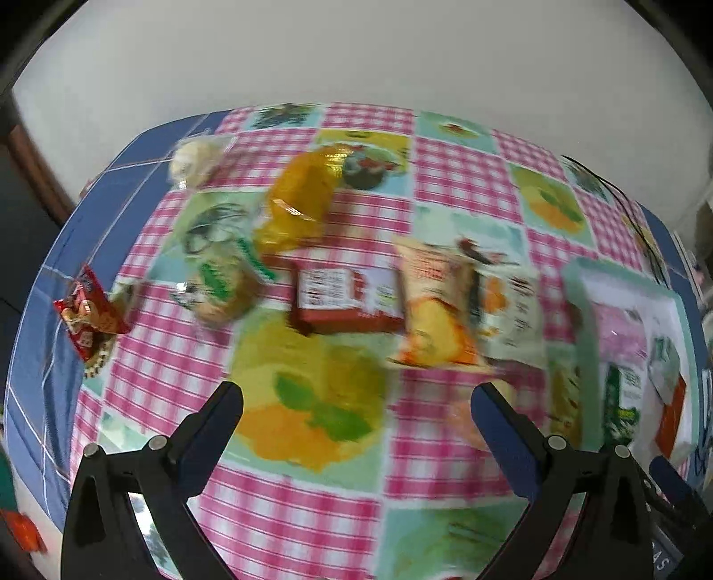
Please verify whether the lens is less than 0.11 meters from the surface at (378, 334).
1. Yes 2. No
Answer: 2
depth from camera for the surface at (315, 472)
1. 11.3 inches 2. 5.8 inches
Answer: 2
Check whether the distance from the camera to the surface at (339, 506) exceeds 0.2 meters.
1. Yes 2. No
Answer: 2
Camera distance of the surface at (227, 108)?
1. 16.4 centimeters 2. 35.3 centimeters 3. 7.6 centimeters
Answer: 2
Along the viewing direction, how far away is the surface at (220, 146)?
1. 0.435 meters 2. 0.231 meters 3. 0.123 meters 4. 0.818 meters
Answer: 2
